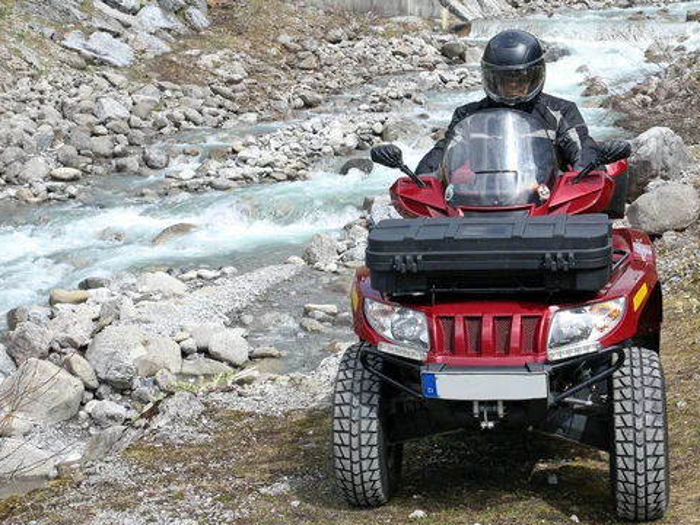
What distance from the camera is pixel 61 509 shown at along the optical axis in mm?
6146

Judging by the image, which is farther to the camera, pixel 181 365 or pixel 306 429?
pixel 181 365

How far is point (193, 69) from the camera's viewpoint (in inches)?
1029

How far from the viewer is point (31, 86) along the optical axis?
74.9 feet

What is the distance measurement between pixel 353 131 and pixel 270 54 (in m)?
7.31

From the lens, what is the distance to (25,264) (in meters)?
15.5

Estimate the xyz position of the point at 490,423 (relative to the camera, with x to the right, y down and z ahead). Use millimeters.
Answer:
(622, 712, 4890)

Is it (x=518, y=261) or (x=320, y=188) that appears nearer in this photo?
(x=518, y=261)

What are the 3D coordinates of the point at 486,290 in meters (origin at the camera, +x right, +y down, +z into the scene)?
(0.62, 0.13, 5.00)

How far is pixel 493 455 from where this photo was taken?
615 cm

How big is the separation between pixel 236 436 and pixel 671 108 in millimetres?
14395

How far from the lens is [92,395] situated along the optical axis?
10617 mm

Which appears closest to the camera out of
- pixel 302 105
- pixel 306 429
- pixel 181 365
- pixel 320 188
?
pixel 306 429

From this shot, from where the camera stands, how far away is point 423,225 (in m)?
5.06

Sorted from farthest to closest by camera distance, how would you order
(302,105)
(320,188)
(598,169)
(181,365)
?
(302,105) > (320,188) > (181,365) > (598,169)

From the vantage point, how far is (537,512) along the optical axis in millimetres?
5240

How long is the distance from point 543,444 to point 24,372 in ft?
17.9

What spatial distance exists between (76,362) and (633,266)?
6.76 metres

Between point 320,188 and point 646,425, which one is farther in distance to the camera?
point 320,188

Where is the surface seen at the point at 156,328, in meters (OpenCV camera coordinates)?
(-2.13, 0.73, 12.21)

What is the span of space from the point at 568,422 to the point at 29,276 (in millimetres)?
11254

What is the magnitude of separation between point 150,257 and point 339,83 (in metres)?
12.3

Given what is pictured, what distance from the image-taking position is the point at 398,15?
108 feet
